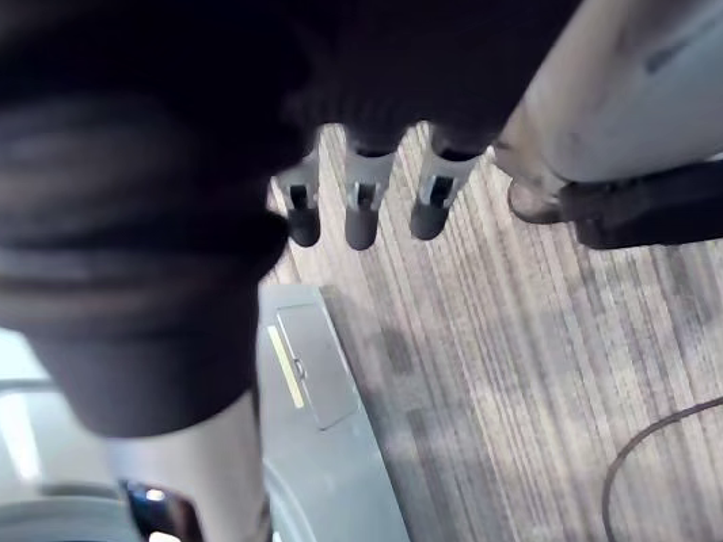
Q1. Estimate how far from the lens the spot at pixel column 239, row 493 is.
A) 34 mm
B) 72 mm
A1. B

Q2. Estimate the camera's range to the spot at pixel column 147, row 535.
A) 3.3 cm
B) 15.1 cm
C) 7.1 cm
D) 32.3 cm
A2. C

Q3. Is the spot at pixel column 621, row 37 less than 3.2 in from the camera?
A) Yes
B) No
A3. B

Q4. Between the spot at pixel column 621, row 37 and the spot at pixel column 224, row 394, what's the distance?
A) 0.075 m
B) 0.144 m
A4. B

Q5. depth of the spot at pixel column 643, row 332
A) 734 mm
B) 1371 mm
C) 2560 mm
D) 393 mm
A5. D

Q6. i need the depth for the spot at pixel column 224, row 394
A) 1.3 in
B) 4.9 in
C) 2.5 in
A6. C

